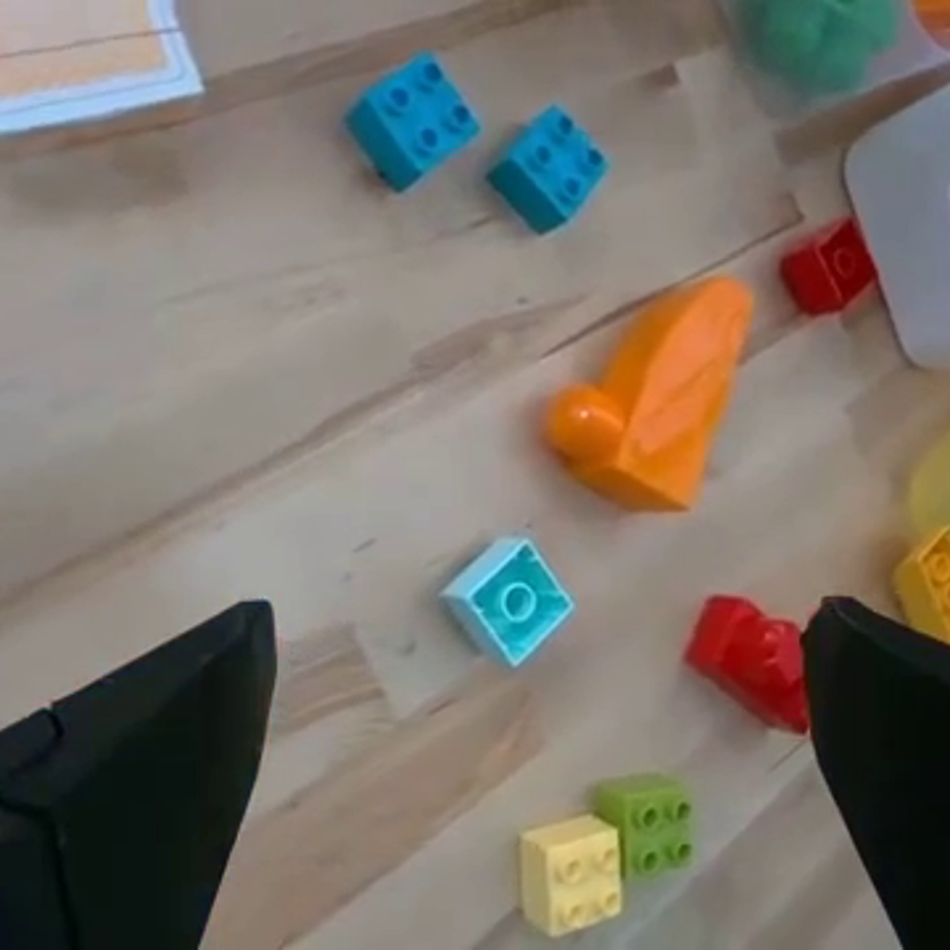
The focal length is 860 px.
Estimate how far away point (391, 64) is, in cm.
30.7
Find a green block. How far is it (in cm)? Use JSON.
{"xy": [642, 803], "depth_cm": 31.9}
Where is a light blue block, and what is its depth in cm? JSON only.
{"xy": [547, 172], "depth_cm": 31.1}
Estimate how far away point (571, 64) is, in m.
0.34
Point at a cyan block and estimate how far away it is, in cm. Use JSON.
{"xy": [507, 597], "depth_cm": 29.8}
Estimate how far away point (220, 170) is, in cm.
27.6
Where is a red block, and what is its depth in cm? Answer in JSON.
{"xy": [748, 645], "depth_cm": 33.8}
